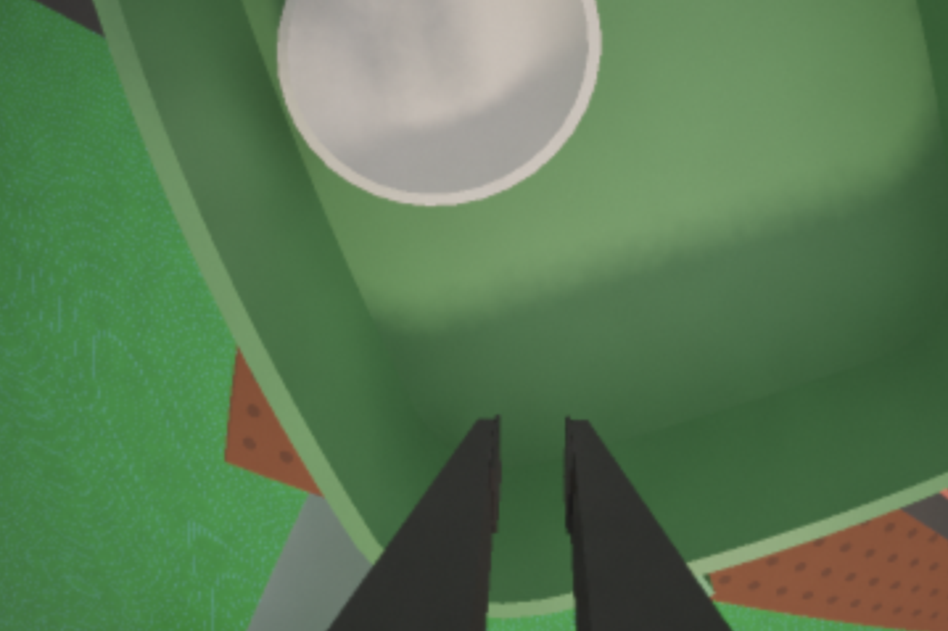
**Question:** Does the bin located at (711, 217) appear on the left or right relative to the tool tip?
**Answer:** Right

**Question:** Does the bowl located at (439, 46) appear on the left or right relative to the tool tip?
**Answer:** Left

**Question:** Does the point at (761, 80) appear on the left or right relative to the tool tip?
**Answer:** Right

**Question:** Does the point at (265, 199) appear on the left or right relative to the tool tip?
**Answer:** Left

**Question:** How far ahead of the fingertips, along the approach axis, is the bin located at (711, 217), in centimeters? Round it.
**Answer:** 8 cm

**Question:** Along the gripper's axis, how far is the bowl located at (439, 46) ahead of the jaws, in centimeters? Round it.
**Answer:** 8 cm

